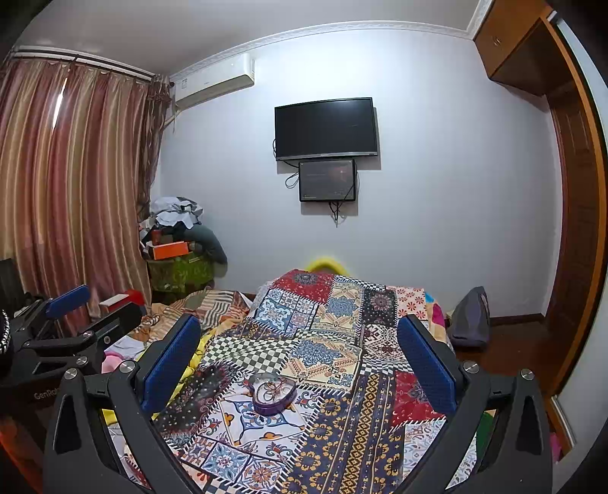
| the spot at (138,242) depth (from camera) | 1697mm |
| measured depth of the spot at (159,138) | 1928mm |
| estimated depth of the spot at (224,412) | 369mm |
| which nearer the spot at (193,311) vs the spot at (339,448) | The spot at (339,448) |
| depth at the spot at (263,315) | 828mm |
